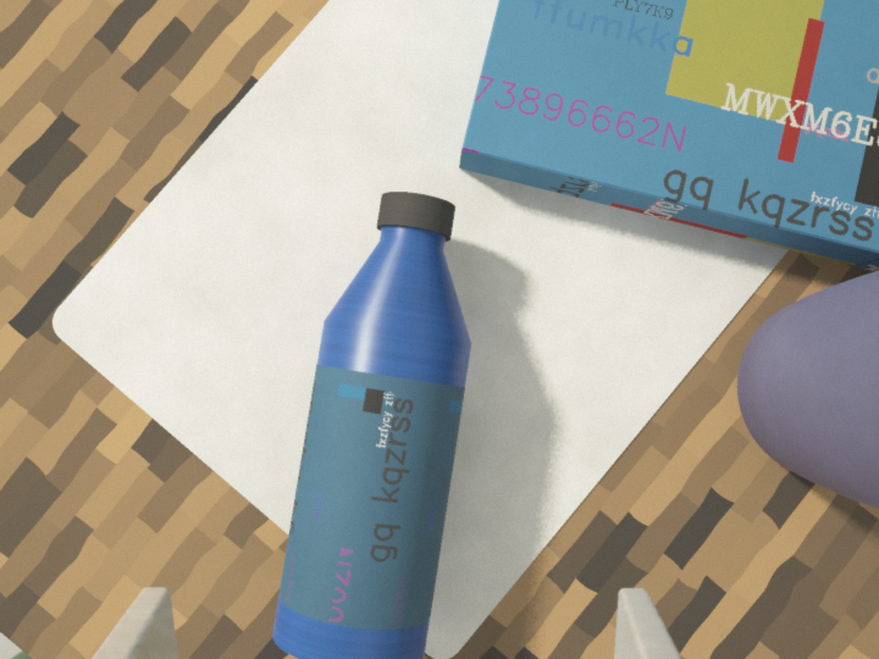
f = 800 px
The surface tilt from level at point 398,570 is 30 degrees.
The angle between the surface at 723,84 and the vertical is 90 degrees.
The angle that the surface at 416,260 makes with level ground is 28 degrees.
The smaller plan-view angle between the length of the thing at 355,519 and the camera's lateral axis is 81 degrees.
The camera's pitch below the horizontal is 86 degrees.
